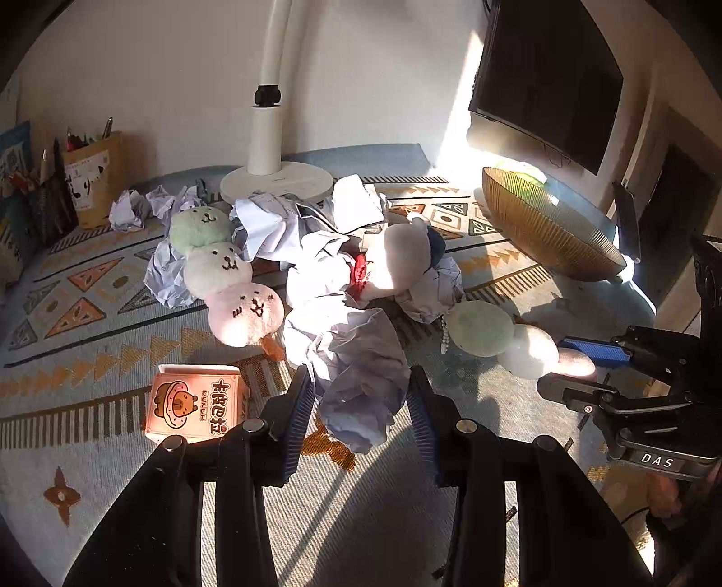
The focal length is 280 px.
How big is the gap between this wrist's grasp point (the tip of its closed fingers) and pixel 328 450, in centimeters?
5.0

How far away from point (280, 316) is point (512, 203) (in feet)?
0.903

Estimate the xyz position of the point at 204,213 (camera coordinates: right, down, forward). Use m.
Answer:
(-0.110, -0.063, 0.170)

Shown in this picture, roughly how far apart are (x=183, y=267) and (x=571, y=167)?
1.354 meters

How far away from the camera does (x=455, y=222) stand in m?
0.361

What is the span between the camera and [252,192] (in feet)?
0.996

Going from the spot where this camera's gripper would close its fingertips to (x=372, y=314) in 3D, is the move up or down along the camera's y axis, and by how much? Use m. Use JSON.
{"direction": "up", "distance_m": 0.029}

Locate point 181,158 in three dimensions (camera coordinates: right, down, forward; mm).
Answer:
(-275, -223, 326)

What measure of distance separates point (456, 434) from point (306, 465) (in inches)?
3.62

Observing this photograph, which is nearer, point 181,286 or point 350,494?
point 350,494

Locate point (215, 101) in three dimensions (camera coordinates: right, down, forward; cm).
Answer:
(-21.0, -29.7, 29.2)

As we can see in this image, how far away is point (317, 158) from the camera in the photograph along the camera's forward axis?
42.9 cm

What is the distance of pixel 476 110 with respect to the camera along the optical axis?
1.260 ft

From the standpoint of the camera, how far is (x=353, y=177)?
0.624 feet

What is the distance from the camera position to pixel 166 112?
10.28 inches

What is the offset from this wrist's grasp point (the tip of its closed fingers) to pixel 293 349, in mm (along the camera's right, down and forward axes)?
(-31, -11, 1)

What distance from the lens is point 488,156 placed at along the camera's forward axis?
2.015ft

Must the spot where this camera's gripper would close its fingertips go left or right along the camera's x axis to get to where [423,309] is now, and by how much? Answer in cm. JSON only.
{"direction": "right", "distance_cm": 4.7}

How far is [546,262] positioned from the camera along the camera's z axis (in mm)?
284

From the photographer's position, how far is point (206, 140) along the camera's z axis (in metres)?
0.330

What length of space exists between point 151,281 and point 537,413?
0.992ft

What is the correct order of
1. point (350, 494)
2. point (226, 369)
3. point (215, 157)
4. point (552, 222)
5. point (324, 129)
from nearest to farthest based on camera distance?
point (350, 494) → point (226, 369) → point (552, 222) → point (215, 157) → point (324, 129)

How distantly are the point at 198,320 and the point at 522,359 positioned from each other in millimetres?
218

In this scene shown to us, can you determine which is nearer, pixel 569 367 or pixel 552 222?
pixel 569 367

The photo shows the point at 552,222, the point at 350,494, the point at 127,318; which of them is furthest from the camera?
the point at 552,222

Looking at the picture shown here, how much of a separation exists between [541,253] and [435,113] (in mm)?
392

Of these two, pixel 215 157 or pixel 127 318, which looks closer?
pixel 127 318
